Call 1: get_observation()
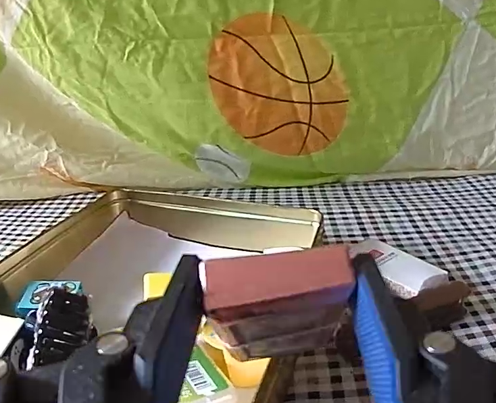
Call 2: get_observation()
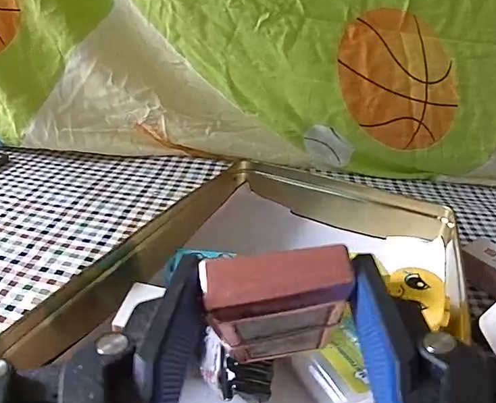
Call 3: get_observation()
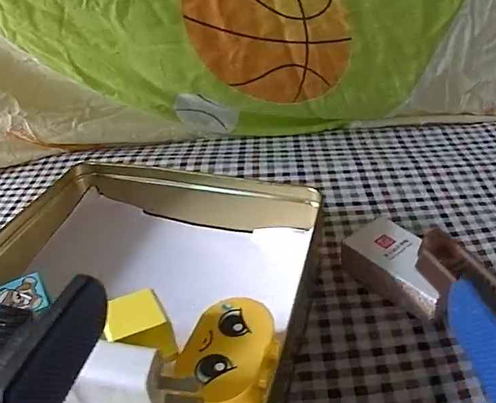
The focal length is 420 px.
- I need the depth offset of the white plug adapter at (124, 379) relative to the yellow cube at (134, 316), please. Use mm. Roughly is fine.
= -38
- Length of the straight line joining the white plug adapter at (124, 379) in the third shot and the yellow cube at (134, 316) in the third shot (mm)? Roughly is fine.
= 41
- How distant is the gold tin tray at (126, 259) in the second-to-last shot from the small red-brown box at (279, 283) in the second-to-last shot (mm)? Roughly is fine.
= 159
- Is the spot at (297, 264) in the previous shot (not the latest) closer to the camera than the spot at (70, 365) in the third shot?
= No.
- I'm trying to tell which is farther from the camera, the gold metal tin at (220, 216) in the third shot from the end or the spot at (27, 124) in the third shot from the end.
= spot at (27, 124) in the third shot from the end
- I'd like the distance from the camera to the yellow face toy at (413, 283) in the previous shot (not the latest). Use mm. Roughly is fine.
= 239
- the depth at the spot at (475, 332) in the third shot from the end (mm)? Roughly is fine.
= 239
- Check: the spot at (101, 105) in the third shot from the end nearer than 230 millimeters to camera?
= No.
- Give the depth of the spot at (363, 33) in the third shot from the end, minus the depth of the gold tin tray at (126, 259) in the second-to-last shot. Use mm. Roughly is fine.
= 169
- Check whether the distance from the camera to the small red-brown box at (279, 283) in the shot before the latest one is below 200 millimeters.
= Yes.
